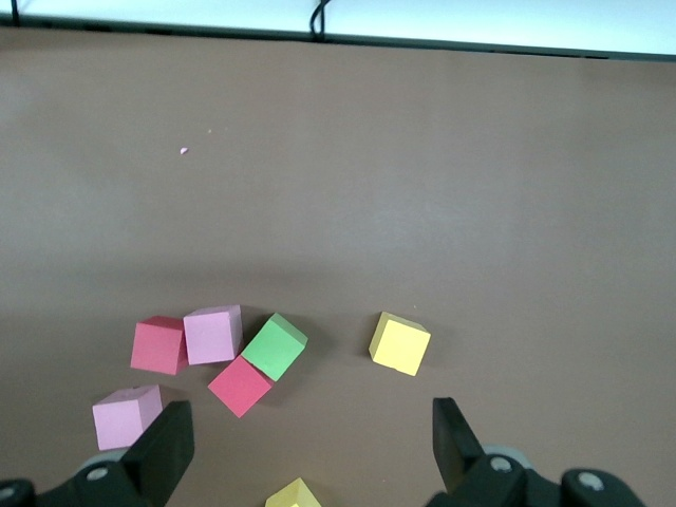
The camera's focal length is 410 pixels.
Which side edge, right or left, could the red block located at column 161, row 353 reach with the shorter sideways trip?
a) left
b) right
a)
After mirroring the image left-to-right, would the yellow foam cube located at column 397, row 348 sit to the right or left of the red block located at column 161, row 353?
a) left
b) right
a)
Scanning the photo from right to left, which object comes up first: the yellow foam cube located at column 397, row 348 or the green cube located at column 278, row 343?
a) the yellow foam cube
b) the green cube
a)
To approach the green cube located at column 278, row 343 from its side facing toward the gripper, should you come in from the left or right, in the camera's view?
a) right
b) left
a)
